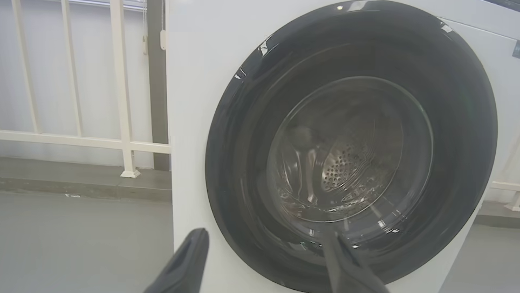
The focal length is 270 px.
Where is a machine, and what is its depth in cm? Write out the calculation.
Position in the image: (348, 103)
Endpoints: (172, 171), (495, 171)
Span in the image = 495 - 172 = 323 px
Actual span ≈ 52.4 cm
Depth = focal length × actual span / span in the image = 270 × 52.4 / 323 = 43.8 cm
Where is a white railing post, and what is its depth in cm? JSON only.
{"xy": [130, 172], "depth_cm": 113.2}
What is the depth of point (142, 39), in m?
0.976
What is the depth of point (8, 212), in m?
0.929
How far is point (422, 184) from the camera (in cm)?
47.4
